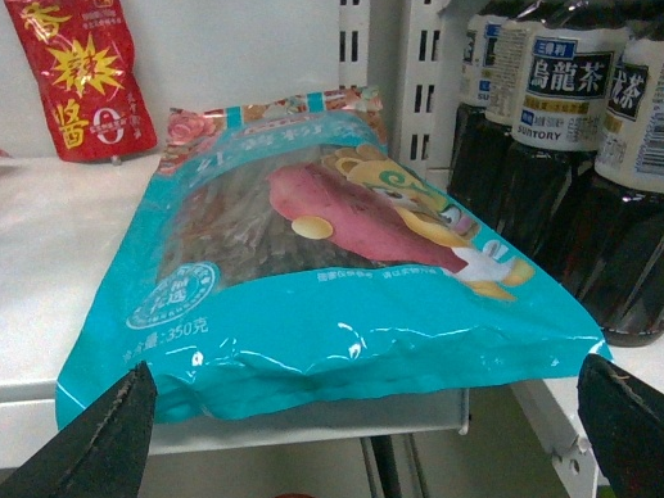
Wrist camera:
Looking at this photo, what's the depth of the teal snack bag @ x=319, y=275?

20.8cm

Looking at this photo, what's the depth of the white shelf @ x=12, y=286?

28.2cm

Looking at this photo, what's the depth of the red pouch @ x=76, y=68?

43.9cm

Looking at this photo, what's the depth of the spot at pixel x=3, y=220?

36.2cm

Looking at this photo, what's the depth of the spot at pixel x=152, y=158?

48.0cm

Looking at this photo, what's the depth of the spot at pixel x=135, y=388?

8.8cm

